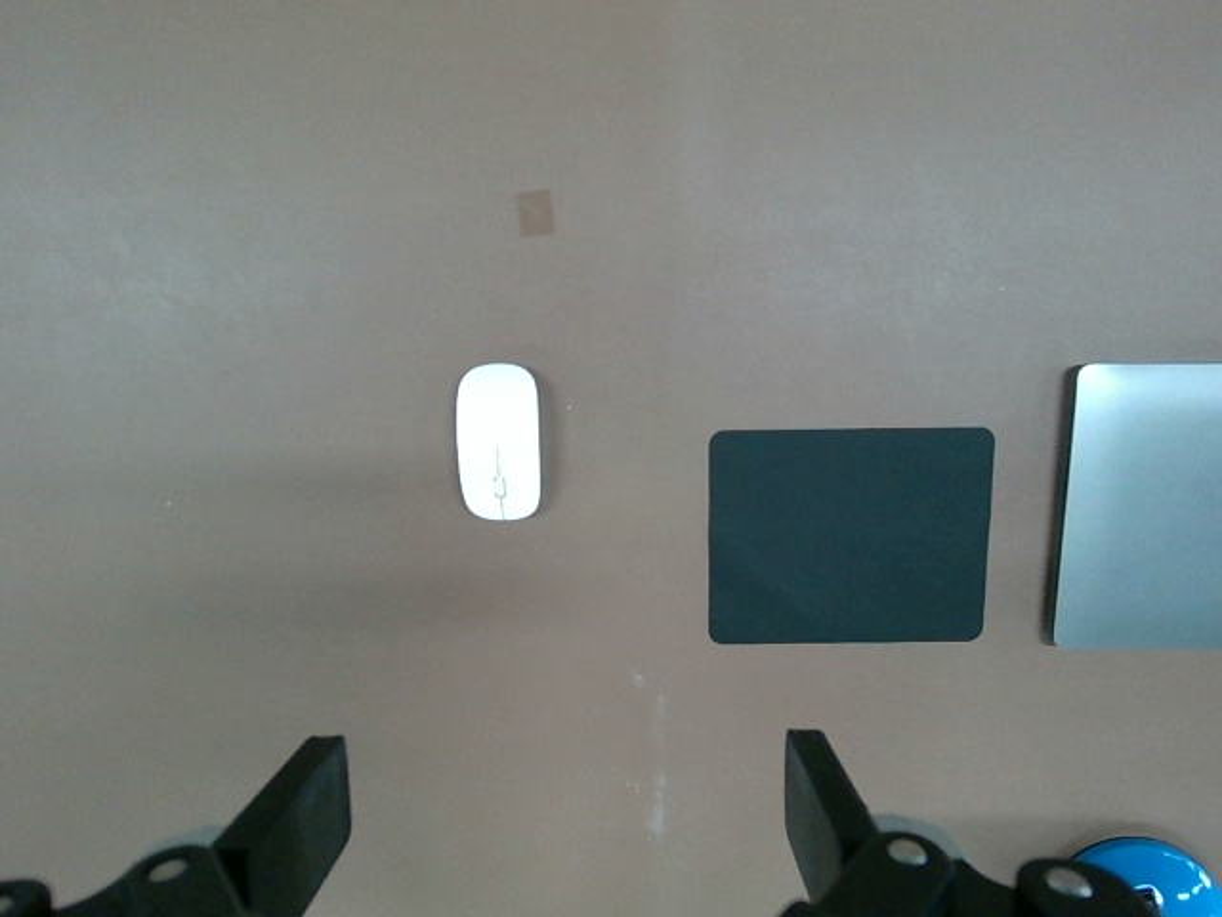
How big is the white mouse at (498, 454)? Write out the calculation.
Physical size ≈ 11.2 cm
Edge pixels: (495, 363), (501, 520)
Size in pixels = √((501 - 495)² + (520 - 363)²) = 157 px
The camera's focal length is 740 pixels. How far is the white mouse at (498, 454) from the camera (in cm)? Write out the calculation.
Distance = focal length · physical size / size in pixels = 740 · 11.2 / 157 = 52.8 cm
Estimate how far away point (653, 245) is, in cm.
51.5
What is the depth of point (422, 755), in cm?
58.0
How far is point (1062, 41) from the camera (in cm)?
48.8
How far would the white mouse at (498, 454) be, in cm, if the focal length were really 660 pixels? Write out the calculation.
Distance = focal length · physical size / size in pixels = 660 · 11.2 / 157 = 47.1 cm
